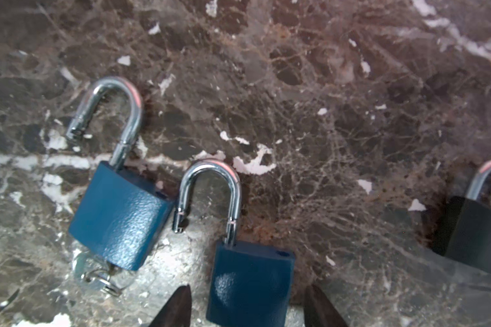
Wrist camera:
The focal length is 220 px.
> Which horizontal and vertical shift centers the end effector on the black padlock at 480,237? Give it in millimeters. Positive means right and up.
(109, 17)
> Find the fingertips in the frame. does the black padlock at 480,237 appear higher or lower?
Higher.
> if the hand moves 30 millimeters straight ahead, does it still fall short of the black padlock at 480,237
Nope.
